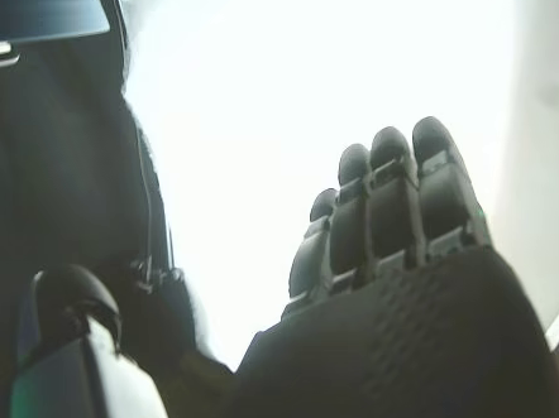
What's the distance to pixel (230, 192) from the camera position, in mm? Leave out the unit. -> 499
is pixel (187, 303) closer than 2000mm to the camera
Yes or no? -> yes
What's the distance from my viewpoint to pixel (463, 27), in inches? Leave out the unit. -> 10.4
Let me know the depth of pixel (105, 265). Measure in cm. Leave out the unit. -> 61.7
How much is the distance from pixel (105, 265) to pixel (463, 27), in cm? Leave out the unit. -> 56.7
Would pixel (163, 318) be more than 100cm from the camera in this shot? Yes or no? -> no
